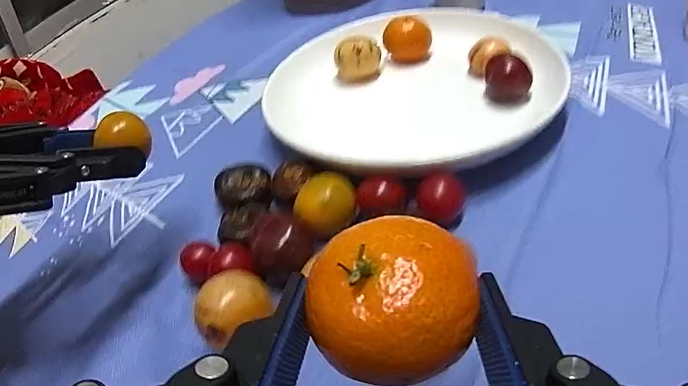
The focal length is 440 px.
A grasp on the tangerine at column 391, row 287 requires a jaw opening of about 0.043 m.
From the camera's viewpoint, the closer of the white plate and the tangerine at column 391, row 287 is the tangerine.
